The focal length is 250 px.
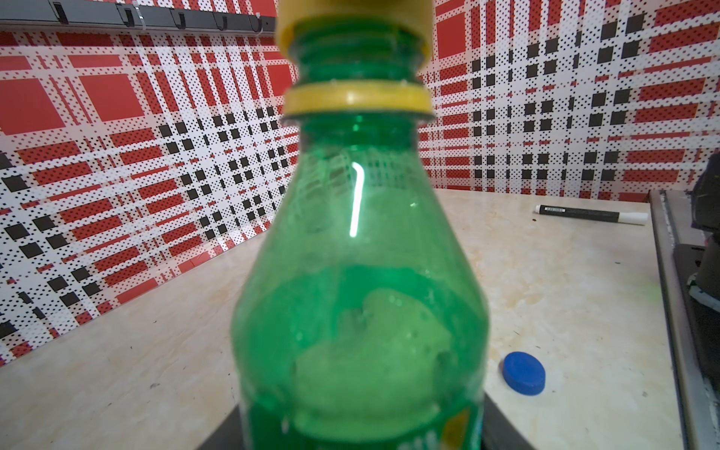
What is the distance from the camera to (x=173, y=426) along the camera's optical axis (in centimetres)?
25.6

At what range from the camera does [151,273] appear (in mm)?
563

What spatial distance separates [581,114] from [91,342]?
95.0 cm

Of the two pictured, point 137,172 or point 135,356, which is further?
point 137,172

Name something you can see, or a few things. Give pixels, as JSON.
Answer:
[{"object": "green bottle", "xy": [357, 272]}]

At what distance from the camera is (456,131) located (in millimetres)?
669

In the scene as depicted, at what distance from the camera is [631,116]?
456mm

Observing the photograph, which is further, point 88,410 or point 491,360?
point 88,410

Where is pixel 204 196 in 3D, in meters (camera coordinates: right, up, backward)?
(-0.390, 0.058, -0.616)

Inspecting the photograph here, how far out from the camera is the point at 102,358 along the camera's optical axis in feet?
1.201

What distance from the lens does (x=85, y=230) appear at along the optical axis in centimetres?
47.6

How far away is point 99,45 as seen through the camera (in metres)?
0.445

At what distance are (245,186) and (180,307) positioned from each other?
33.6cm

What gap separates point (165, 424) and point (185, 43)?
0.636 meters

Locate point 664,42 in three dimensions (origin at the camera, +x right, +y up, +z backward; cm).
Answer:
(48.0, 27.0, -40.3)

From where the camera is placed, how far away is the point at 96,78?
451mm

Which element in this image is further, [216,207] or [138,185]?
[216,207]

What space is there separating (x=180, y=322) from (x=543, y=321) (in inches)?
20.07
